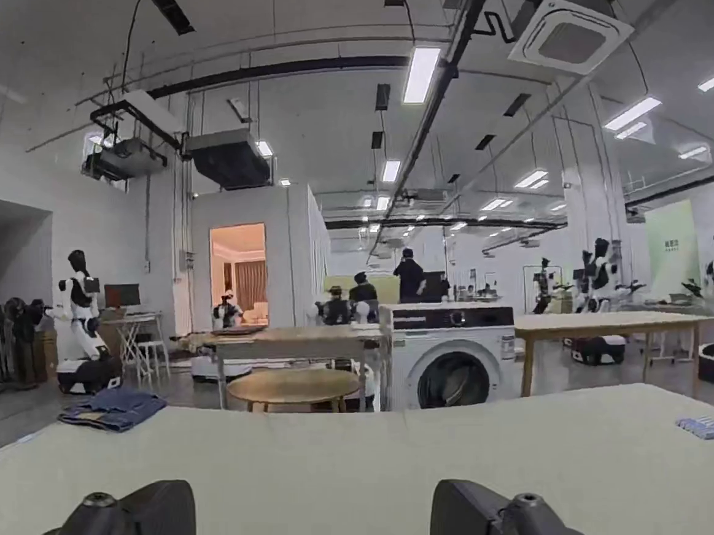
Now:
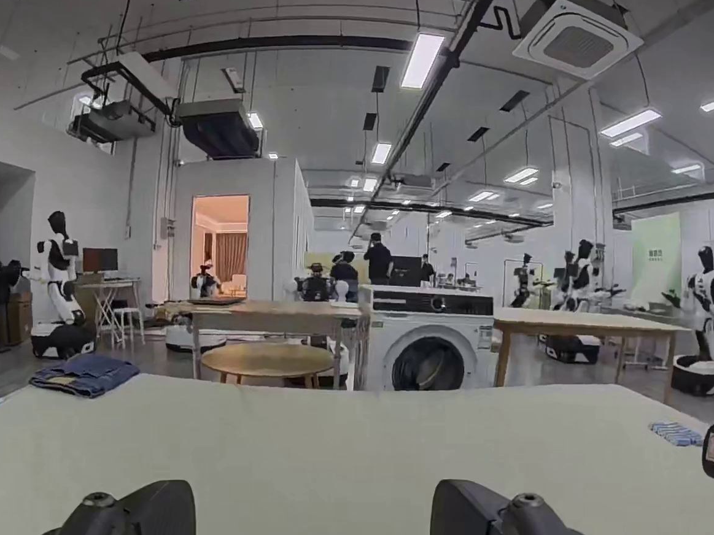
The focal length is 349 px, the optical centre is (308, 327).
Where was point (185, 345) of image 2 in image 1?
[210, 376]
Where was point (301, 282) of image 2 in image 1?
[321, 306]
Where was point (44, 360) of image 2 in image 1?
[71, 396]
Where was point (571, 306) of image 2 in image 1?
[593, 307]
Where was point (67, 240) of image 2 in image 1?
[88, 277]
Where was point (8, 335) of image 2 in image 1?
[35, 373]
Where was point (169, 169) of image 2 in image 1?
[184, 202]
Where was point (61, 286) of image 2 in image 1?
[85, 322]
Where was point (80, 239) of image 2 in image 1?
[100, 276]
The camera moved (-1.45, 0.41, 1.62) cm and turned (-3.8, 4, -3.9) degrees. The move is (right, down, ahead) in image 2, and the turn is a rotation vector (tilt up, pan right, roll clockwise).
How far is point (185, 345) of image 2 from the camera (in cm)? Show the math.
Same point in image 1: (210, 376)
Lens distortion: small
Without the rotation = (210, 376) rotated by (3.8, -4, 3.9) degrees = (181, 346)
Shift in x = 181 - 185 = -4 px, too small to triangulate
Depth ≈ 387.7 cm
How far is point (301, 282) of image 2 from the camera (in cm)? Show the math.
Same point in image 1: (321, 306)
Lens distortion: small
Without the rotation = (321, 306) rotated by (3.8, -4, 3.9) degrees = (299, 283)
Shift in x = 299 - 301 = -2 px, too small to triangulate
Depth ≈ 294.3 cm
